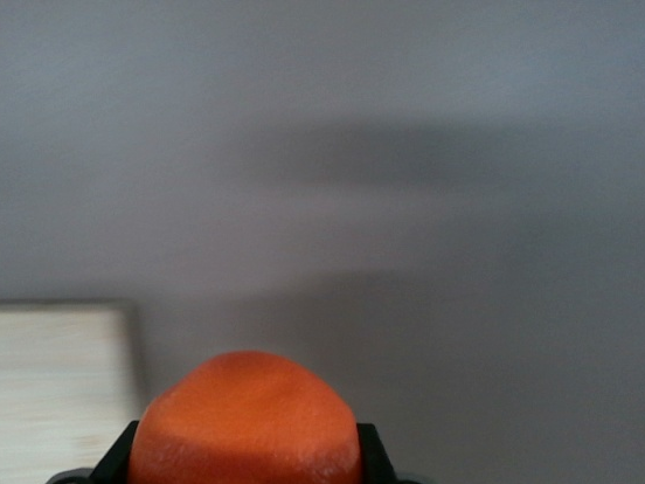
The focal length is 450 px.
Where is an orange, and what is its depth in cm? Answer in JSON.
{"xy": [244, 462], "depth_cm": 12.1}
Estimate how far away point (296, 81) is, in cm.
23.1
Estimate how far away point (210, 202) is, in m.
0.249
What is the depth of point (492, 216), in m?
0.261
